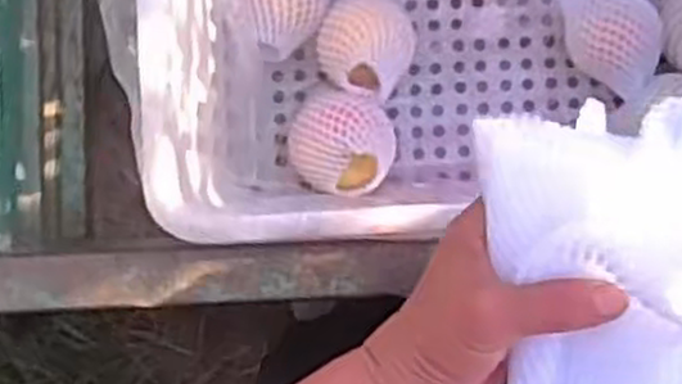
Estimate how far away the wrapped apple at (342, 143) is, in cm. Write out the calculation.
Endpoints: (285, 145), (397, 145)
Actual span ≈ 10.0 cm
Span in pixels = 397 − 285 = 112 px
Focal length ≈ 980 px
Depth = focal length × actual span ÷ span in pixels = 980 × 10.0 ÷ 112 = 87.5 cm
